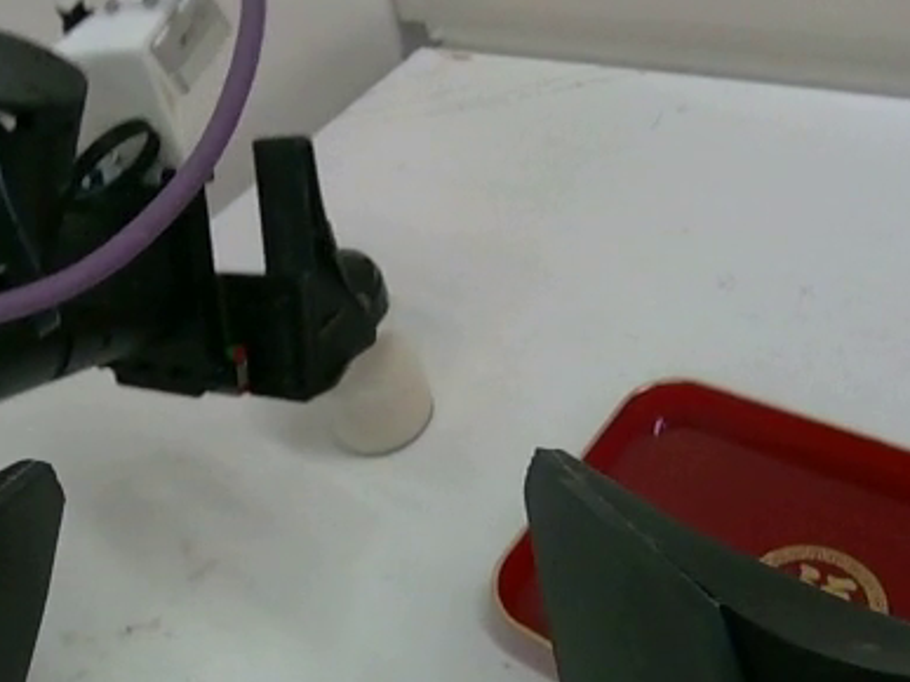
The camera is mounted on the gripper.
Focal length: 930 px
the red tray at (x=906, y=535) axial distance ahead of gripper: 11.6 cm
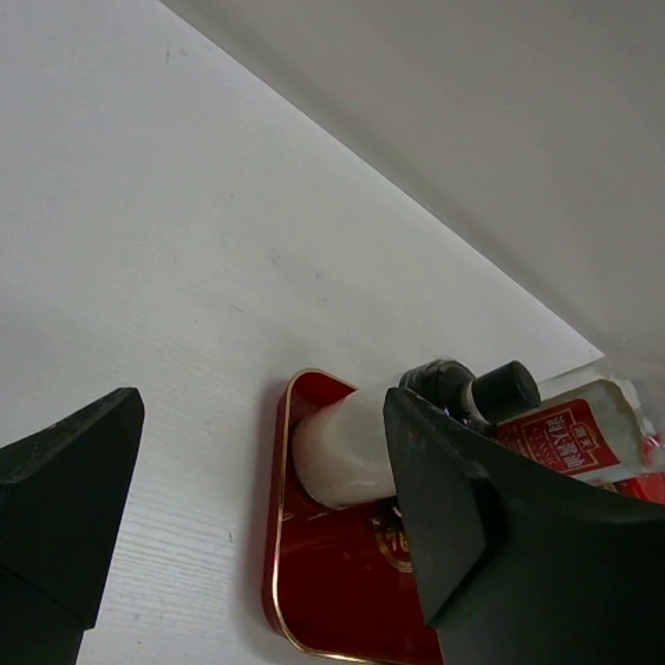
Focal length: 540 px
the red tray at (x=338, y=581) axial distance ahead of gripper: 1.1 cm
